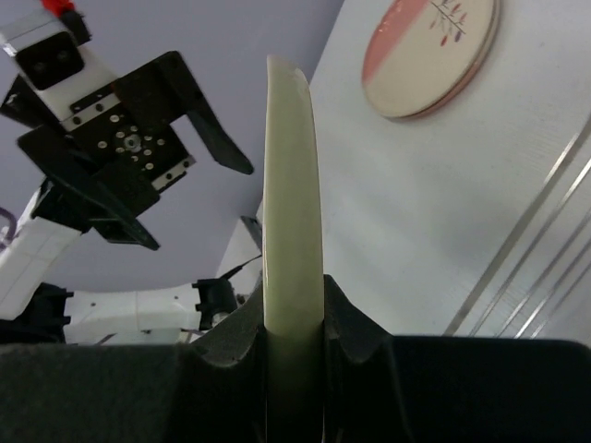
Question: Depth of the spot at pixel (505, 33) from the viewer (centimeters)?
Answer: 40.8

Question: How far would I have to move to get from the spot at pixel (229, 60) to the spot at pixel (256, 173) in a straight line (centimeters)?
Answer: 25.7

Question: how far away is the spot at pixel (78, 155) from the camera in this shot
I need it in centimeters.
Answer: 27.9

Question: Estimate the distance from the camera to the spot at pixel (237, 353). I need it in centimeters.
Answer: 6.8

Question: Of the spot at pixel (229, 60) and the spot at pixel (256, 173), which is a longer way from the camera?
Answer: spot at pixel (256, 173)

